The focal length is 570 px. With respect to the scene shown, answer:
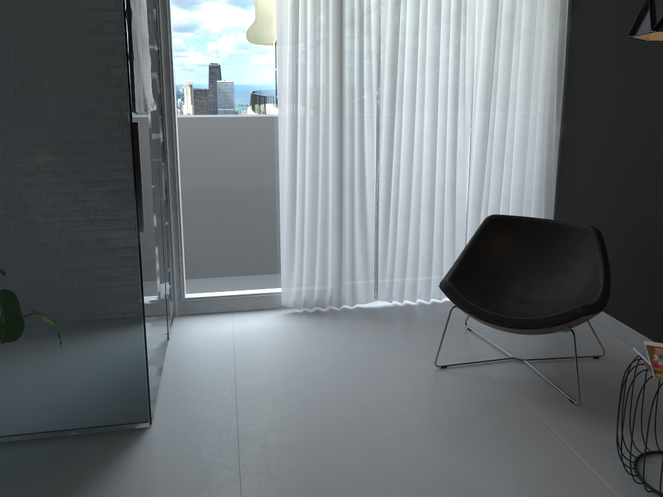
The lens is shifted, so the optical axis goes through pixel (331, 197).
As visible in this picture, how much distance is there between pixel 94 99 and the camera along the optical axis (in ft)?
6.99

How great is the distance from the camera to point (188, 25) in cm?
332

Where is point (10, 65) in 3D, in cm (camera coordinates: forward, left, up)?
(206, 115, 47)

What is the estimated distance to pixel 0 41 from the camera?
6.68 ft

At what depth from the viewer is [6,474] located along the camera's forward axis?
211 centimetres

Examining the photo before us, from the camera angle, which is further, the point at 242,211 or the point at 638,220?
the point at 242,211

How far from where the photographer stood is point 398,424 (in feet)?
7.96

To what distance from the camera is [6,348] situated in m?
2.24

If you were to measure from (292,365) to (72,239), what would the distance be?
1.28 metres

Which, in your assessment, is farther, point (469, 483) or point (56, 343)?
point (56, 343)

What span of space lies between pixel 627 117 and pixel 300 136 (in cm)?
184

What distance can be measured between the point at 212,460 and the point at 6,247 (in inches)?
44.4

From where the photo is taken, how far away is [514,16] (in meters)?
3.50

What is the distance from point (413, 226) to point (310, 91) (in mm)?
1086

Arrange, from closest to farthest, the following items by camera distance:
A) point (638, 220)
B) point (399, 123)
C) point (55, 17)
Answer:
1. point (55, 17)
2. point (638, 220)
3. point (399, 123)

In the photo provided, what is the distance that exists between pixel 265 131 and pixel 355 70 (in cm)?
66

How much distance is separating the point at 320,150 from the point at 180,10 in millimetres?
1146

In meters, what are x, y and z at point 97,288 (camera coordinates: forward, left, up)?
(2.26, 0.93, -0.36)

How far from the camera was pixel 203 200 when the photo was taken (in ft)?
11.6

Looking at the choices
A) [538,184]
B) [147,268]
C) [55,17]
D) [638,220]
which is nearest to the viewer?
[55,17]

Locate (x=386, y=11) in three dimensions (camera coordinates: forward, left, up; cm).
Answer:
(340, -33, 111)

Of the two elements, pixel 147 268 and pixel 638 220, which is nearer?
pixel 147 268

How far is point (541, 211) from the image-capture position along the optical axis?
3.79m
